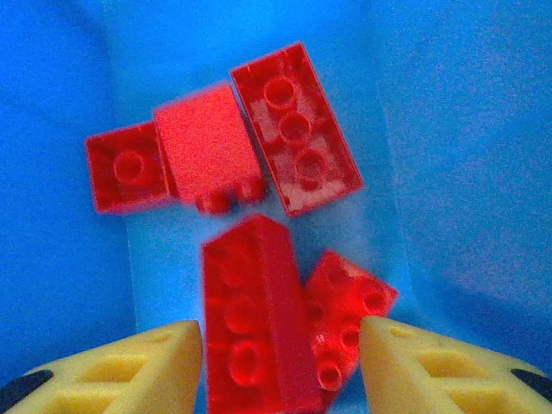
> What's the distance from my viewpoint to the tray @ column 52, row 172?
I'd say 11.8 cm.
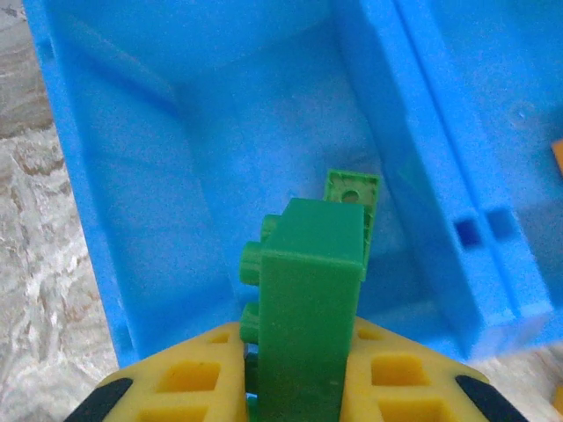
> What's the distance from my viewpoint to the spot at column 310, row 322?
I'd say 6.5 cm.
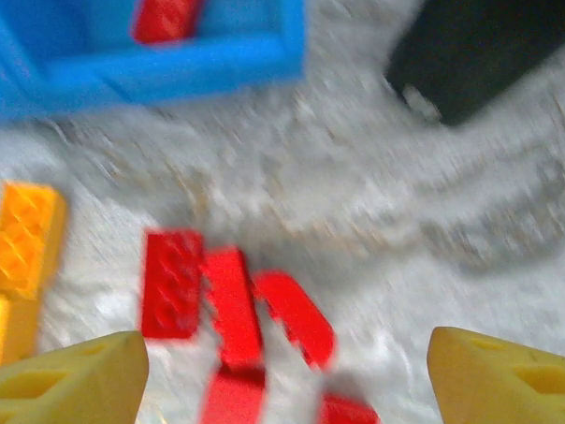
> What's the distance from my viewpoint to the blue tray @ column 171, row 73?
I'd say 19.9 cm.
